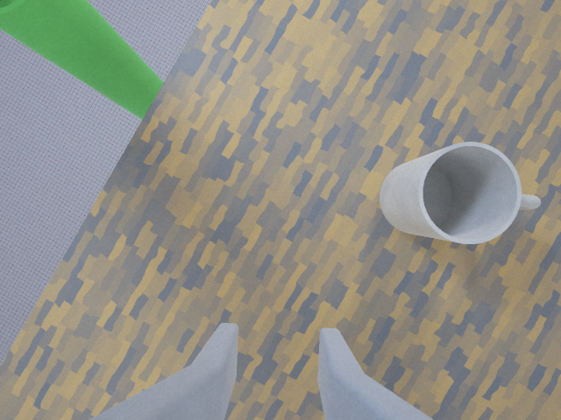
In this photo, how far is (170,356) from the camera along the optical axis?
31.2 cm

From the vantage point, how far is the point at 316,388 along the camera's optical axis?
311mm

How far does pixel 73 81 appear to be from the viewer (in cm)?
119.3

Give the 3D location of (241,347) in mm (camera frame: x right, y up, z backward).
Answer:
(-39, -138, -311)

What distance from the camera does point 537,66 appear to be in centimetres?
30.9

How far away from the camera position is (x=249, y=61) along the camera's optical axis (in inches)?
12.24

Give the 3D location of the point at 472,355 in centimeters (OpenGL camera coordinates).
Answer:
(19.0, -14.5, -31.0)

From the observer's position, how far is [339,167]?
1.019 ft

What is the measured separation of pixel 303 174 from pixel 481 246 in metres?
0.191

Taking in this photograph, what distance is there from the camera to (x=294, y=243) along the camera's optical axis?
31.1 centimetres

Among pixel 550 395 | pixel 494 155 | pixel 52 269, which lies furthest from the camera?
pixel 52 269

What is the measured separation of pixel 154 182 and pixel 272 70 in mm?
162

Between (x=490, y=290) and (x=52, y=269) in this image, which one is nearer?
(x=490, y=290)

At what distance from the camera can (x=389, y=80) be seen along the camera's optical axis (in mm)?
310

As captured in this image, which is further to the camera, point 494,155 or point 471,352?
point 471,352

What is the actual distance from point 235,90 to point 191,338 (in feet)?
0.825

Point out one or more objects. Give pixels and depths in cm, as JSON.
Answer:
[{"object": "mug", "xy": [455, 194], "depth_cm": 30.0}]

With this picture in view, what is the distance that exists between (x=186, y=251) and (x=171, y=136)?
0.116 m
